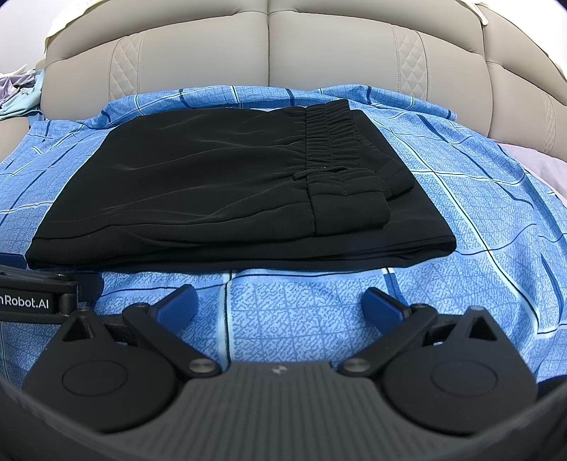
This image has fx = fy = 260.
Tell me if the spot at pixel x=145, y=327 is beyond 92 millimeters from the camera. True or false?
false
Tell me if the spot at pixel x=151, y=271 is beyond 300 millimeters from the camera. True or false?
false
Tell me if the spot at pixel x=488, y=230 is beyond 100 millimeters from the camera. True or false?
true
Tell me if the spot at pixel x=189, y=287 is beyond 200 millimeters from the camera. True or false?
false
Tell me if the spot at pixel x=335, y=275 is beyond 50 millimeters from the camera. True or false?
true
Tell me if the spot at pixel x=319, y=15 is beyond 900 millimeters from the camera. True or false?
false
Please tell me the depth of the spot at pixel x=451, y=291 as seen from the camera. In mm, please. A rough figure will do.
124 millimeters
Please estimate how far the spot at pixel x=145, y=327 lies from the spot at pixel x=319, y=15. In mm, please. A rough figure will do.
668 millimeters
